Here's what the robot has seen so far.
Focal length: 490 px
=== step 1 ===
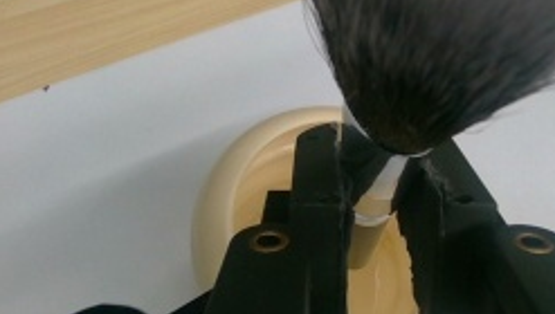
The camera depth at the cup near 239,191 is 7 inches.
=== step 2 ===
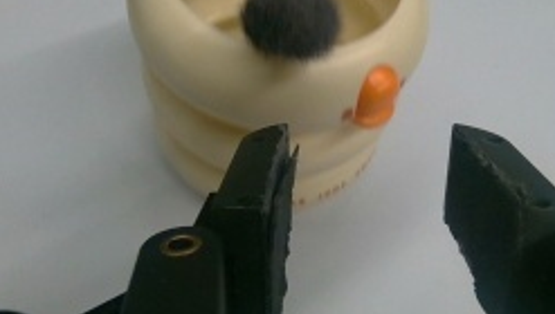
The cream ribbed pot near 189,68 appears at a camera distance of 6 inches.
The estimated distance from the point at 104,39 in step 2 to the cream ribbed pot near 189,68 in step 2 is 6 inches.
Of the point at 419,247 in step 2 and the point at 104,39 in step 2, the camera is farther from the point at 104,39 in step 2.
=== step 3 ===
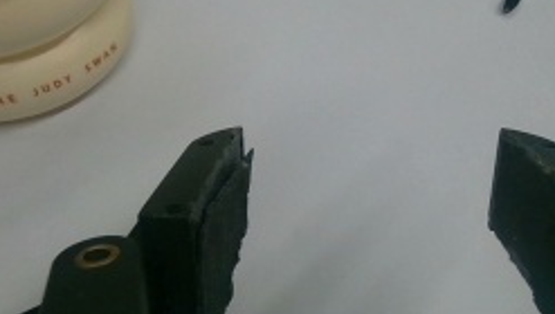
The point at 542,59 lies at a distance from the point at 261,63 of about 6 inches.
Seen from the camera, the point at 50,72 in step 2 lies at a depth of 10 inches.
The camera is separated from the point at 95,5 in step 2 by 11 inches.
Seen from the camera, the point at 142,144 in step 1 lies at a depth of 11 inches.
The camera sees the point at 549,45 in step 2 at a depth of 11 inches.
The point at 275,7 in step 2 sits 4 inches from the camera.
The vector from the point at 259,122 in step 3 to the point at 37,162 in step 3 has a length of 3 inches.
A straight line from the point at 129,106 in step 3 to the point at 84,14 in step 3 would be 2 inches long.
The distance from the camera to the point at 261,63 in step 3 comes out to 9 inches.
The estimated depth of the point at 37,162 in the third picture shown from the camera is 8 inches.
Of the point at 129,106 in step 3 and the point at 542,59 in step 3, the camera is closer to the point at 129,106 in step 3.
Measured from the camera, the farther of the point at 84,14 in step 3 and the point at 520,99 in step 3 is the point at 520,99 in step 3.
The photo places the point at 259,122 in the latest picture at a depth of 9 inches.
